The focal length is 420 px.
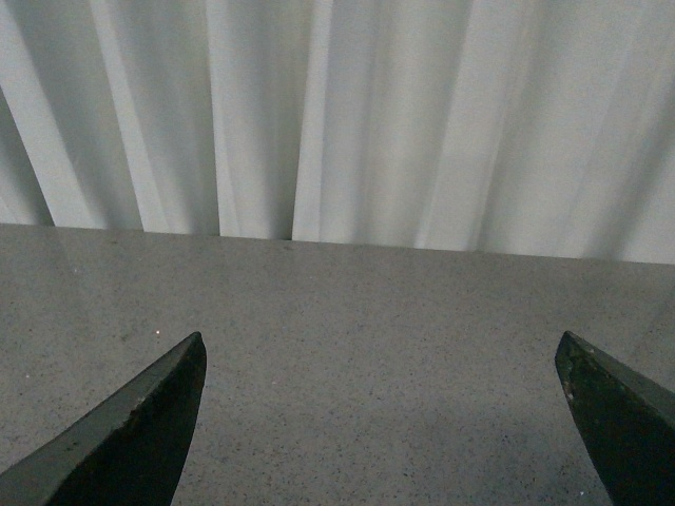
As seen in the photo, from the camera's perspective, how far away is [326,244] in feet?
2.34

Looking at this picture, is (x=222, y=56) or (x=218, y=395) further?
(x=222, y=56)

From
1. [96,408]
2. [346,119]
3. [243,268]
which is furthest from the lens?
[243,268]

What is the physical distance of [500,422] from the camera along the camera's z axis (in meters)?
0.41

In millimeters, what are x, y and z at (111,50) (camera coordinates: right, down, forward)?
(-292, -271, 539)

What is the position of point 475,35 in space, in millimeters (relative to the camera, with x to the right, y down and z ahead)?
(172, -279, 520)

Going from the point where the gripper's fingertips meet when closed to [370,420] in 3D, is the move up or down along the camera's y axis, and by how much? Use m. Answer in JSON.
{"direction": "down", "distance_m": 0.135}

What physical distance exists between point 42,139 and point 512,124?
697 millimetres

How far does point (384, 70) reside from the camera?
56.8cm

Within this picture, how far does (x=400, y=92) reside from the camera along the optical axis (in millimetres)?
584

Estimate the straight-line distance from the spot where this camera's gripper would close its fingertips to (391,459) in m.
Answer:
0.32

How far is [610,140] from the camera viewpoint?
0.58 m

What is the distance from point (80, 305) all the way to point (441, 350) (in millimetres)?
469

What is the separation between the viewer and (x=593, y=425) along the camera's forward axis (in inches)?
3.42

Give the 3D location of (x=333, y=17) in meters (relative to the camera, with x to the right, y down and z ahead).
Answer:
(-0.004, -0.293, 0.507)

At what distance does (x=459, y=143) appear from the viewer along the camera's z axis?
602 millimetres

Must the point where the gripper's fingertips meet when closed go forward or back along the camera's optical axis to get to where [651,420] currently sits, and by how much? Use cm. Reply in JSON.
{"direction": "back", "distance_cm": 2.9}

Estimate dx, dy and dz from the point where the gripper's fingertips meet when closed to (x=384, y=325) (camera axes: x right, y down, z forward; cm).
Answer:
(5.1, 6.2, 43.0)

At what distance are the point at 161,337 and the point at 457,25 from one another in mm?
535

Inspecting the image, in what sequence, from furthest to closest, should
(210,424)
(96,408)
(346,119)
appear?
1. (346,119)
2. (210,424)
3. (96,408)

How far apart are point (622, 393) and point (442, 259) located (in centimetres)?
60.8

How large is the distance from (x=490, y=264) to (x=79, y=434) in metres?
0.66

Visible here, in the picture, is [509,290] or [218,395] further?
[509,290]

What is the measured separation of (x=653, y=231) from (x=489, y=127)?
12.72 inches

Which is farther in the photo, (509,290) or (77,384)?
(509,290)

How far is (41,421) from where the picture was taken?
1.311 ft

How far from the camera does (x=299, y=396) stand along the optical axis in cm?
43.1
